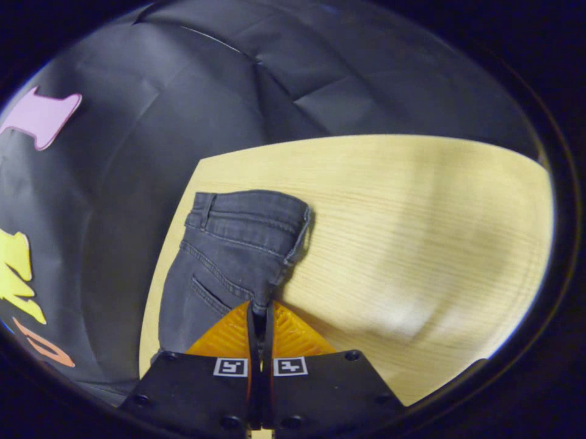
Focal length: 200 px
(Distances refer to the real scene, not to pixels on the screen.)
| distance between pixel (x=93, y=211) and pixel (x=201, y=215) | 0.292 m |
| dist pixel (x=135, y=293) to pixel (x=304, y=86) | 0.854 m |
| pixel (x=93, y=211) depth estimate | 0.242 m |
| Distance (pixel (x=343, y=243), pixel (x=258, y=160)) | 0.156 m |
| depth of pixel (x=304, y=86) | 0.498 m |
| pixel (x=135, y=293) observed depth | 0.335 m |
